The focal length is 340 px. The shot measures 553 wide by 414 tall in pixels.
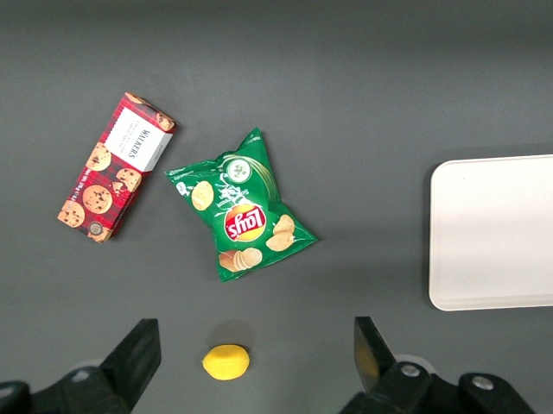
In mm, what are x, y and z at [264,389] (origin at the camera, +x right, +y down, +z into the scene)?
(-26, 324, 606)

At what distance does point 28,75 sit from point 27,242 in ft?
0.868

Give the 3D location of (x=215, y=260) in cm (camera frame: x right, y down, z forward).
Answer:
(-10.7, 8.3, 56.6)

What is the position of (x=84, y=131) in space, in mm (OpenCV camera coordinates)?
(-303, -125, 518)

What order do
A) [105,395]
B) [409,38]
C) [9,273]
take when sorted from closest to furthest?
[105,395], [409,38], [9,273]

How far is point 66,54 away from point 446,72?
575 millimetres

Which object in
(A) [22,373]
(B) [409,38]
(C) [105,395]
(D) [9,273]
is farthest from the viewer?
(A) [22,373]

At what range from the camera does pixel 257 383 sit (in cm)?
60.3

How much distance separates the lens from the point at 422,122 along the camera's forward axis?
1.708 ft

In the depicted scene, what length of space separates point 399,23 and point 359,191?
0.256m

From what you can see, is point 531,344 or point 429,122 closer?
point 429,122

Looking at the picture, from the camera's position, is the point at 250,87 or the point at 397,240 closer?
the point at 250,87

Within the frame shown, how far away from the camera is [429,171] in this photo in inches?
21.05

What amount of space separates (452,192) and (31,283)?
28.15 inches

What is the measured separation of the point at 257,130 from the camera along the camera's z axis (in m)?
0.501

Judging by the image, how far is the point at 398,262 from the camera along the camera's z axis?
0.564 m

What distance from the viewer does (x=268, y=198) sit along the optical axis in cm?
50.0

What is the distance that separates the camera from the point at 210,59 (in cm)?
50.2

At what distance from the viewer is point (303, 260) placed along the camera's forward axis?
0.562m

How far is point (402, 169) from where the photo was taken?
534 mm

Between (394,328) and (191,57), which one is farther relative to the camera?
(394,328)

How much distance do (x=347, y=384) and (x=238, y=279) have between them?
11.03 inches

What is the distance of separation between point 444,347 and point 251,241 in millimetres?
398
